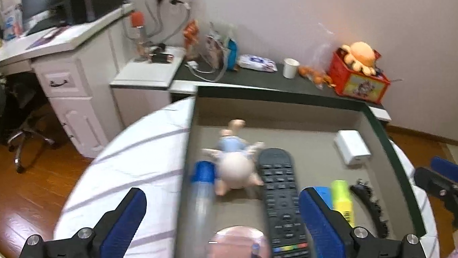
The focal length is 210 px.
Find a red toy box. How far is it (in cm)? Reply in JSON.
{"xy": [351, 83], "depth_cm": 89.6}
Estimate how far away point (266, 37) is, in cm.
101.2
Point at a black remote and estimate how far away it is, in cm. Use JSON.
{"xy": [291, 254], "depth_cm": 16.8}
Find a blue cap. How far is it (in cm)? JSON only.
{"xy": [204, 169], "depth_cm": 22.0}
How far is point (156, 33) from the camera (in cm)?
104.6
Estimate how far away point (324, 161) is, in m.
0.265
